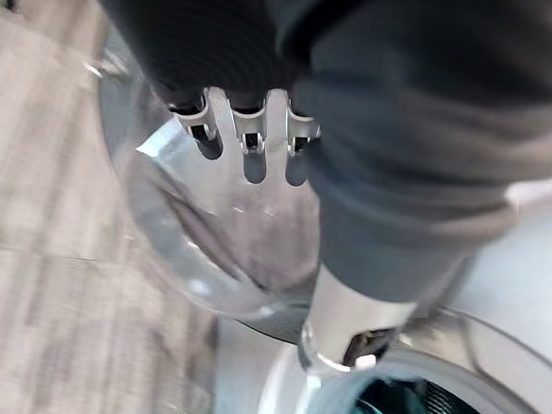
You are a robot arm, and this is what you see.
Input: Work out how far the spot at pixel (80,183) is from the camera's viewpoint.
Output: 57.3 cm
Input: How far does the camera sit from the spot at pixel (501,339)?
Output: 24.0 cm
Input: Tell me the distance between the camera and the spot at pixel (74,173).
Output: 57.4 cm
